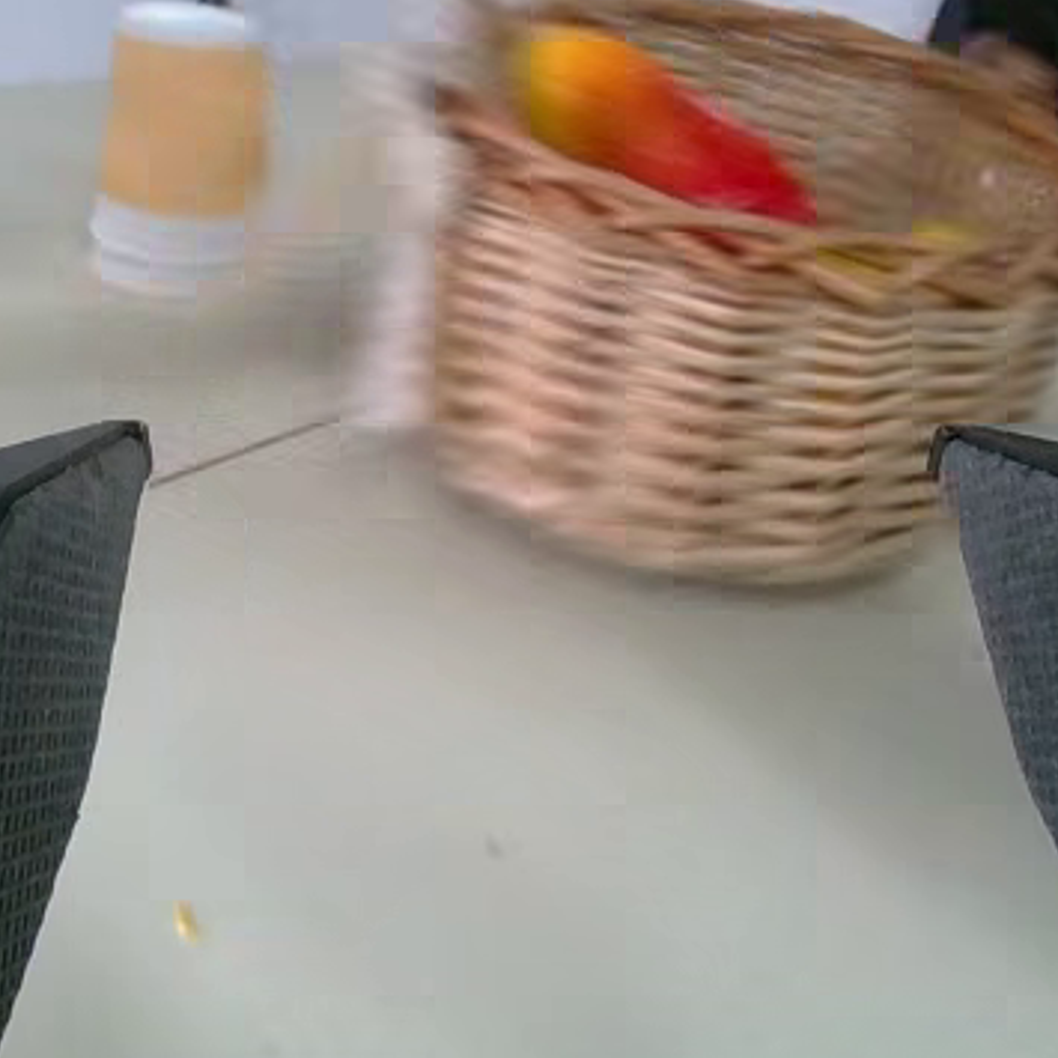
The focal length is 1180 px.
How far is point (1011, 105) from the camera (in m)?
0.367
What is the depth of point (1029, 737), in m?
0.090
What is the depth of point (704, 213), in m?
0.249
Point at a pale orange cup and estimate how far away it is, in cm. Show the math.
Pixel: (186, 129)
Opposite edges: (166, 291), (202, 7)
Apparent span = sqrt((202 - 166)**2 + (291 - 7)**2) = 286 px
Actual span ~ 10.4 cm
Distance from the camera = focal length * actual span / apparent span = 1180 * 10.4 / 286 = 42.9 cm
